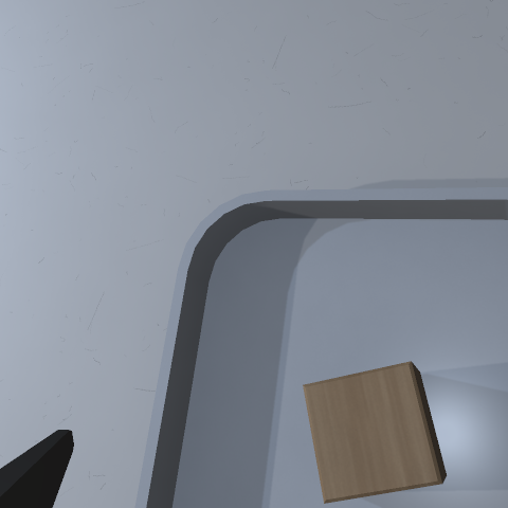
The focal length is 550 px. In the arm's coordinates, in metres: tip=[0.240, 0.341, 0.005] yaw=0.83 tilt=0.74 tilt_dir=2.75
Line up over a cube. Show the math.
Cube: pixel (374, 433)
Spot straight below the gripper: (389, 440)
Offset right in the image: about -0.005 m
Offset up in the image: about 0.002 m
Image right, in the arm's axes = (cos(yaw), sin(yaw)) = (cos(0.83), sin(0.83)) = (0.675, 0.738)
Image up, in the arm's axes = (-sin(yaw), cos(yaw)) = (-0.738, 0.675)
Move = offset right * image right + offset up * image up = -0.005 * (0.675, 0.738) + 0.002 * (-0.738, 0.675) = (-0.005, -0.002) m
Goal = tip + move = (0.240, 0.341) + (-0.005, -0.002) = (0.235, 0.339) m
Length of the move = sqrt((-0.005)^2 + (-0.002)^2) = 0.005 m
Already lined up (within 0.02 m)? 0.005 < 0.02, so yes
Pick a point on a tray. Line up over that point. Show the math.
Tray: pixel (379, 297)
Spot straight below the gripper: (389, 440)
Offset right in the image: about -0.008 m
Offset up in the image: about 0.061 m
Image right, in the arm's axes = (cos(yaw), sin(yaw)) = (cos(0.83), sin(0.83)) = (0.675, 0.738)
Image up, in the arm's axes = (-sin(yaw), cos(yaw)) = (-0.738, 0.675)
Move = offset right * image right + offset up * image up = -0.008 * (0.675, 0.738) + 0.061 * (-0.738, 0.675) = (-0.050, 0.035) m
Goal = tip + move = (0.240, 0.341) + (-0.050, 0.035) = (0.190, 0.376) m
Length of the move = sqrt((-0.050)^2 + 0.035^2) = 0.061 m
Already lined up (within 0.02 m)? 0.061 >= 0.02, so no
